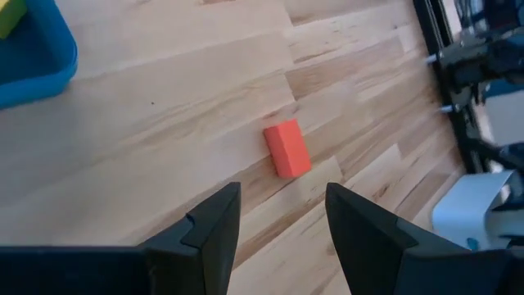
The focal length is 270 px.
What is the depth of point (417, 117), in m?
0.493
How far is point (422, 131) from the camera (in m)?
0.498
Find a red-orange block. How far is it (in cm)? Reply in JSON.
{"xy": [287, 147], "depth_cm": 29.0}
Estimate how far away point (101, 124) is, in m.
0.225
